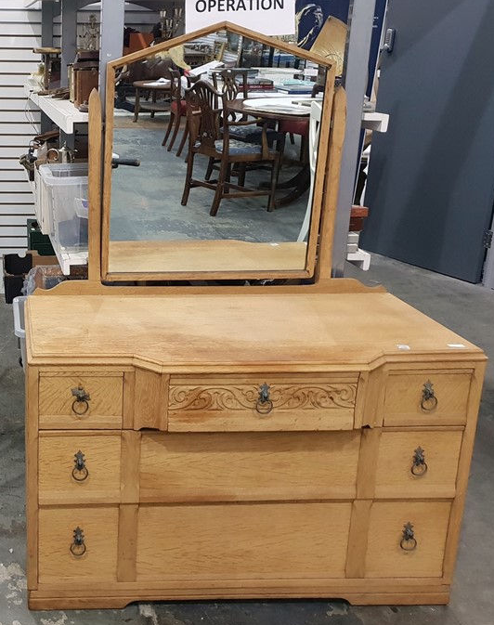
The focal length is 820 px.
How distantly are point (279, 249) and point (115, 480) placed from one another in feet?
3.23

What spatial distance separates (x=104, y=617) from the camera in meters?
2.39

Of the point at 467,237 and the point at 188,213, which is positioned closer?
the point at 188,213

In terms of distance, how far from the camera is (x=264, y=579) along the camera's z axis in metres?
2.44

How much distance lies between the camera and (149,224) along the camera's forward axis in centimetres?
274

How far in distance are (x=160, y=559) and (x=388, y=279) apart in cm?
405

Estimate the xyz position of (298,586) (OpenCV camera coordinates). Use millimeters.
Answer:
(154, 820, 2460)

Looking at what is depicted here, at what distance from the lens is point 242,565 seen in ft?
7.95

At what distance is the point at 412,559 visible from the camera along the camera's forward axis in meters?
2.49

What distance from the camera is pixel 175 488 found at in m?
2.32

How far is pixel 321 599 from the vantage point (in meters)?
2.52

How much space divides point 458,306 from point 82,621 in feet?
12.6

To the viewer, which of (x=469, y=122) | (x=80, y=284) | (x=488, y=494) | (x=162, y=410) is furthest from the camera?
(x=469, y=122)

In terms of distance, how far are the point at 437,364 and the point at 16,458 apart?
181 centimetres

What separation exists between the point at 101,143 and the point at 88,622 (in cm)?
143

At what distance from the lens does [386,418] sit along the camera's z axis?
2333 millimetres

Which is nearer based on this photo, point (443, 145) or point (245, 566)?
point (245, 566)

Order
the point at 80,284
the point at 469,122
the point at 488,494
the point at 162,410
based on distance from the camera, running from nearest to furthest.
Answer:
the point at 162,410 → the point at 80,284 → the point at 488,494 → the point at 469,122

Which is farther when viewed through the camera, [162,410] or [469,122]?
[469,122]

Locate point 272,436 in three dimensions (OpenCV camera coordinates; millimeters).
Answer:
(72, 350, 2311)

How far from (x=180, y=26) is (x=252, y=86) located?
16.6 inches

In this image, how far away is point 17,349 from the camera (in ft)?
14.4

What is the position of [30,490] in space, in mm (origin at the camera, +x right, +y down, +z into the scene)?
(-599, 492, 2268)
